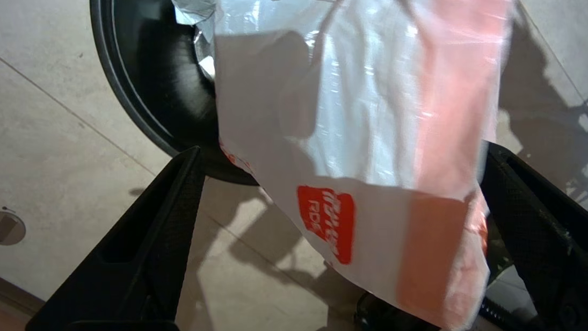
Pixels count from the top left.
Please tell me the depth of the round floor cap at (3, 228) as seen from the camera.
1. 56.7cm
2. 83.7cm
1
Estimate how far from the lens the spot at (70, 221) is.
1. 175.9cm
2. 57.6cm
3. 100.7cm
2
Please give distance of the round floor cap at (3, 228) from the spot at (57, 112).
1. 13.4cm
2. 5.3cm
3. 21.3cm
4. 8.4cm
3
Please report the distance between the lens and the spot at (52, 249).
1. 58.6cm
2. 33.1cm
1
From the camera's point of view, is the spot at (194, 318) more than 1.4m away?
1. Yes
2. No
2
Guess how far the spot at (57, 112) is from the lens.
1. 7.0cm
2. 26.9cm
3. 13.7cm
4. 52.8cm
4
